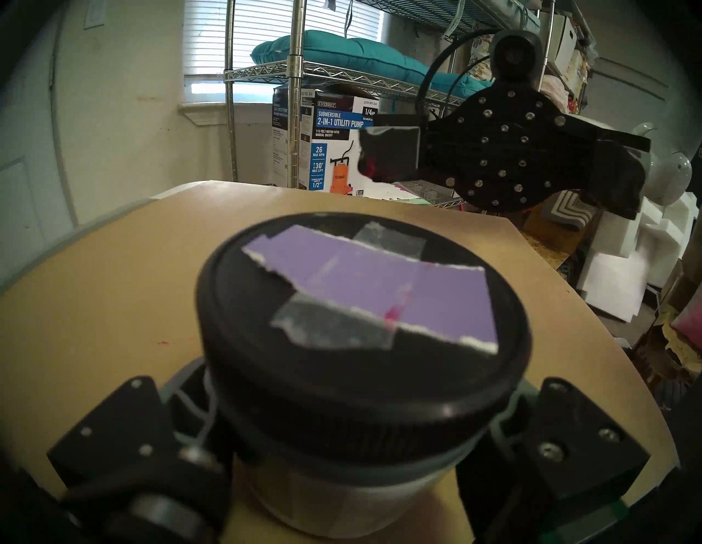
(1) How far away does pixel (477, 247) sit from the point where this was shot? (Unit: centimeters) Answer in JSON.
Solution: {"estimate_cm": 28.5}
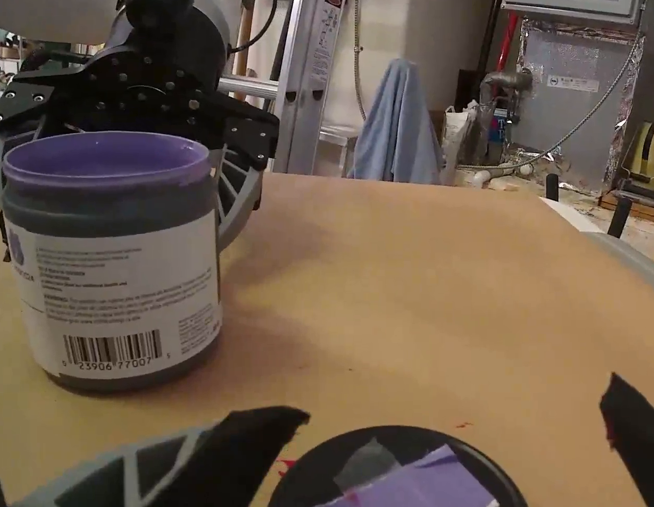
(2) How far away does pixel (47, 448) sit from the point where this was shot? (Unit: centimeters) Answer in JSON.
Solution: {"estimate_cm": 16.2}
